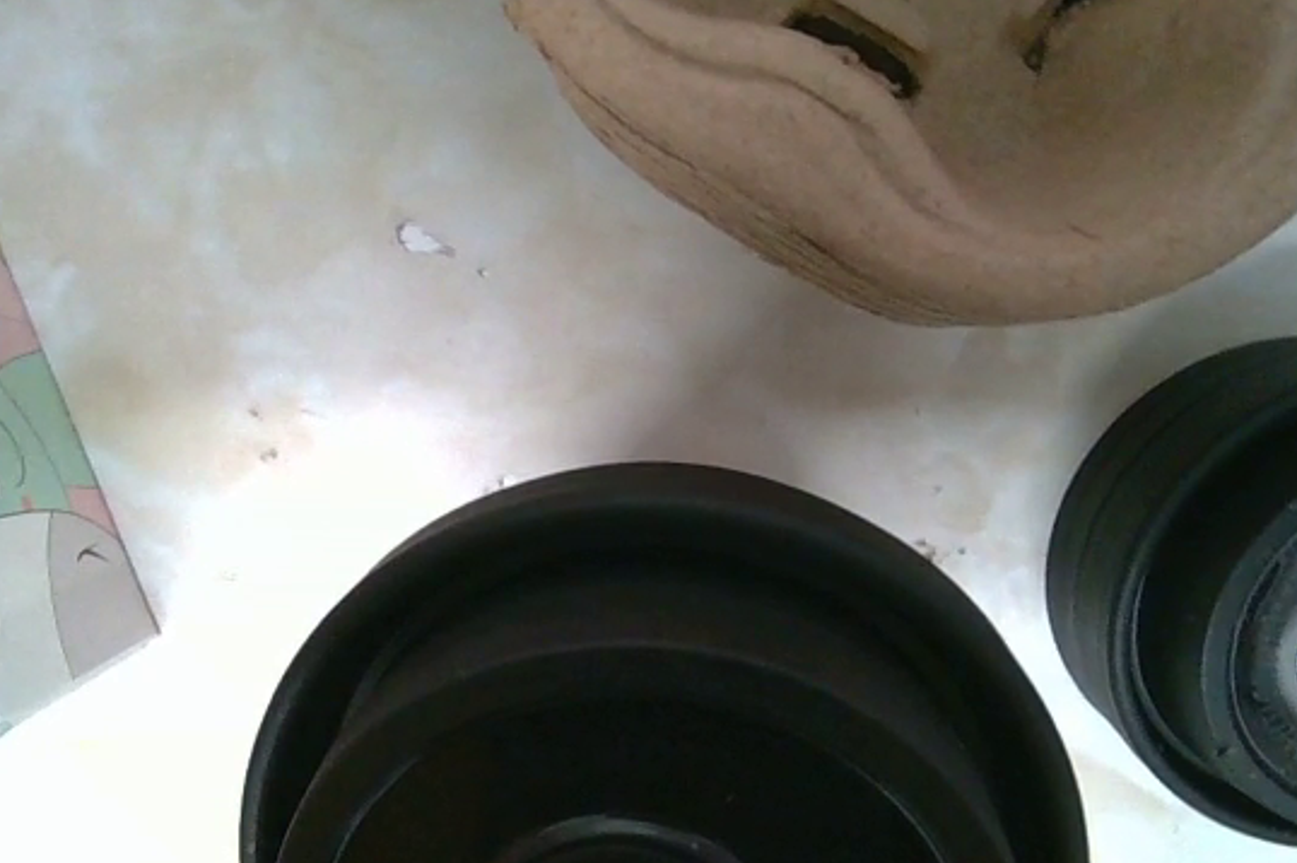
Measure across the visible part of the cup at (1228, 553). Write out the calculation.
True size ≈ 8.7 cm
Opposite edges: (1228, 350), (1228, 825)
Size in pixels = 825 − 350 = 475 px
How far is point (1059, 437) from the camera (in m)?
0.188
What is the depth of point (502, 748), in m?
0.080
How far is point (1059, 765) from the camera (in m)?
0.094
